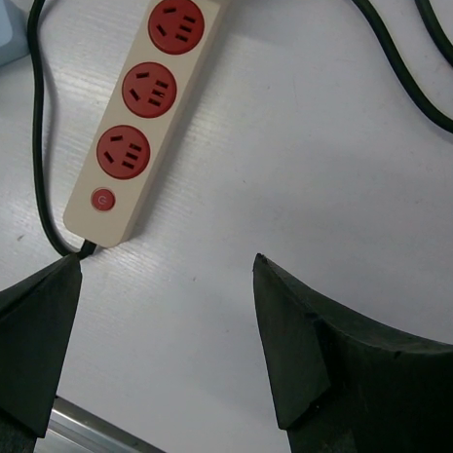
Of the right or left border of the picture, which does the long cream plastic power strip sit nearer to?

Left.

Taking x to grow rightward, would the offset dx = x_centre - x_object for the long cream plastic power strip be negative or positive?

Positive.

